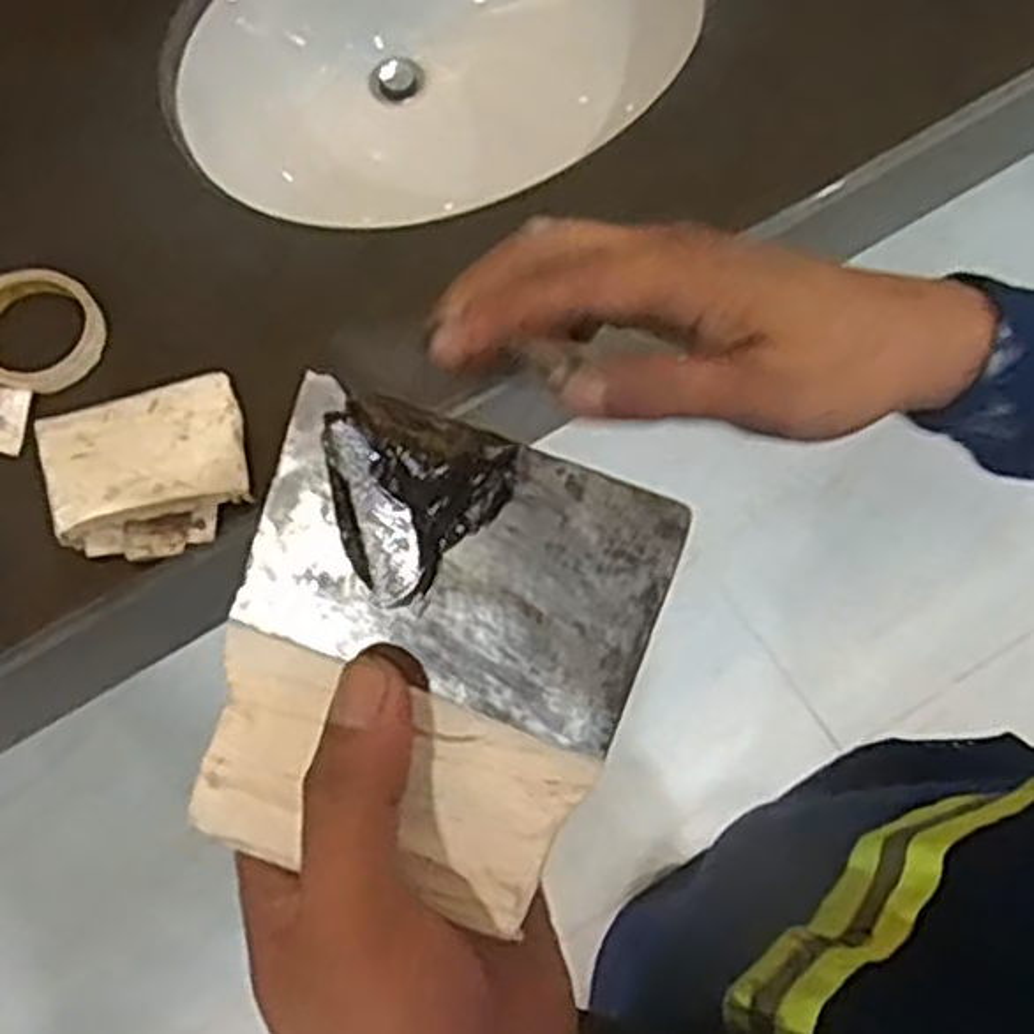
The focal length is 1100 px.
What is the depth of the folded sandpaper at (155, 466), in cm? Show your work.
Edges: (47, 503), (245, 448)
Actual size across the view ≈ 13.5 cm
Size in the image = √((245 - 47)² + (503 - 448)²) = 205 px
Depth = focal length × actual size / size in the image = 1100 × 13.5 / 205 = 72.4 cm
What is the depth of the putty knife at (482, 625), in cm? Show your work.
Edges: (447, 417), (290, 872)
Actual size across the view ≈ 10.7 cm
Size in the image = √((447 - 290)² + (872 - 417)²) = 481 px
Depth = focal length × actual size / size in the image = 1100 × 10.7 / 481 = 24.5 cm
